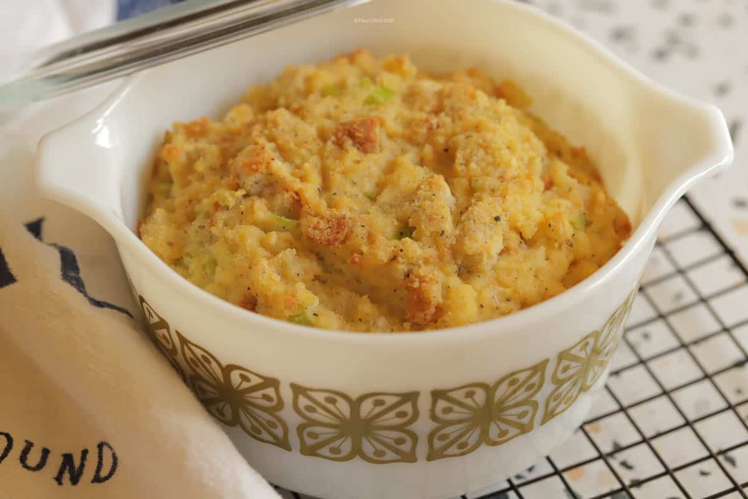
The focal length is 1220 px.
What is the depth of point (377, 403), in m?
0.305
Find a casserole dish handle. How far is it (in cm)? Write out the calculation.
Location: (80, 168)
Edge pixels: (71, 123), (101, 224)
Size in pixels = √((101 - 71)² + (224 - 123)²) = 105 px
True size ≈ 2.9 cm
Distance = focal length · true size / size in pixels = 1220 · 2.9 / 105 = 33.7 cm
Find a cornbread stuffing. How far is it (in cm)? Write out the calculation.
Location: (378, 199)
Edge pixels: (150, 192), (625, 214)
Size in pixels = √((625 - 150)² + (214 - 192)²) = 476 px
True size ≈ 13.3 cm
Distance = focal length · true size / size in pixels = 1220 · 13.3 / 476 = 34.1 cm
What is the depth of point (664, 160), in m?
0.348
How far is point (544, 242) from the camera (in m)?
0.336
